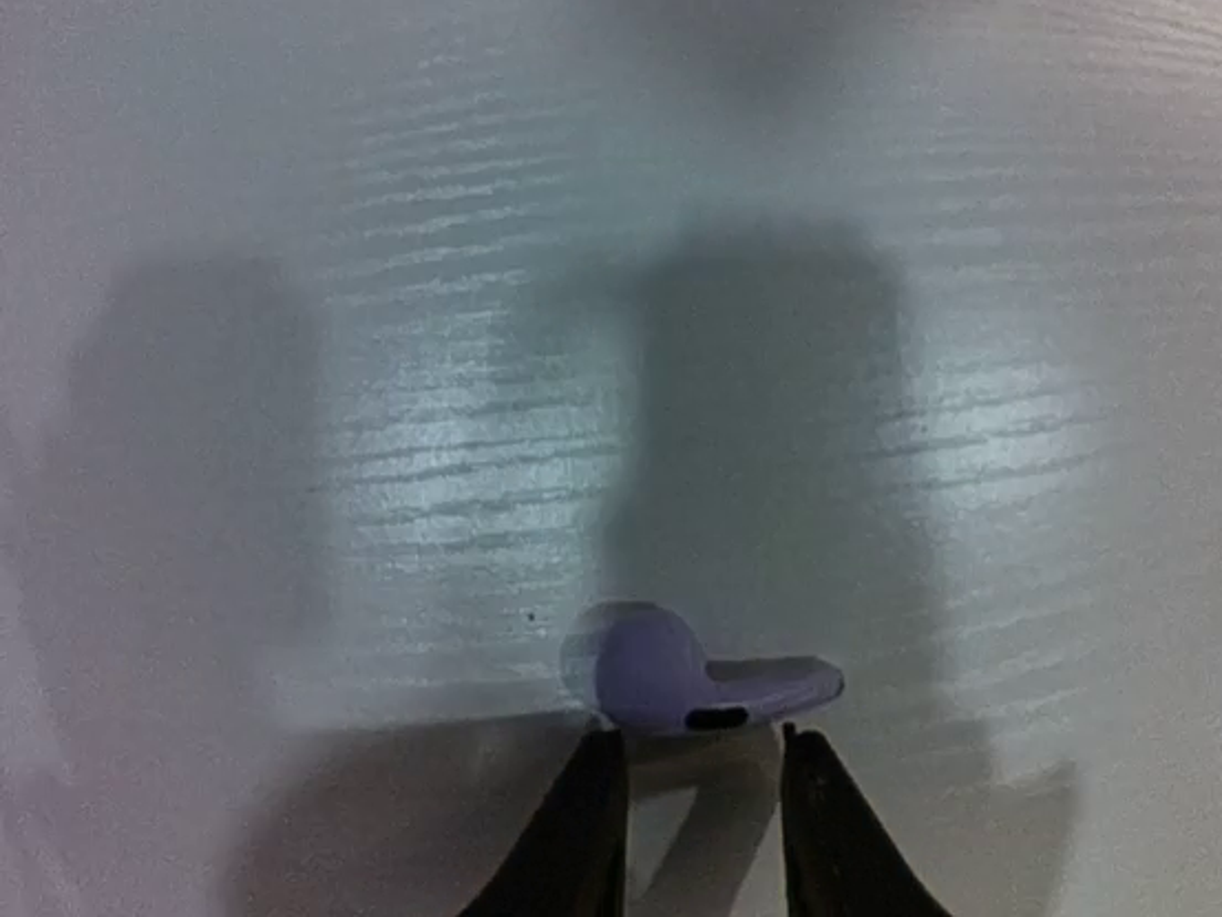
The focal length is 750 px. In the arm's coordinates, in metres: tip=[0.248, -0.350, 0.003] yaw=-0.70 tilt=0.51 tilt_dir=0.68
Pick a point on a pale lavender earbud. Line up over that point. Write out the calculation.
Pale lavender earbud: at (659, 686)
Going straight down, the gripper lands at: (700, 758)
Error right in the picture ≈ -0.006 m
Error up in the picture ≈ 0.013 m
Picture right, in the arm's axes = (cos(yaw), sin(yaw)) = (cos(-0.70), sin(-0.70)) = (0.765, -0.644)
Picture up, in the arm's axes = (-sin(yaw), cos(yaw)) = (0.644, 0.765)
Move = error right * picture right + error up * picture up = -0.006 * (0.765, -0.644) + 0.013 * (0.644, 0.765) = (0.004, 0.014) m
New position = tip + move = (0.248, -0.350) + (0.004, 0.014) = (0.252, -0.336) m
Length of the move = sqrt(0.004^2 + 0.014^2) = 0.015 m
Lined up already (within 0.02 m)? 0.015 < 0.02, so yes
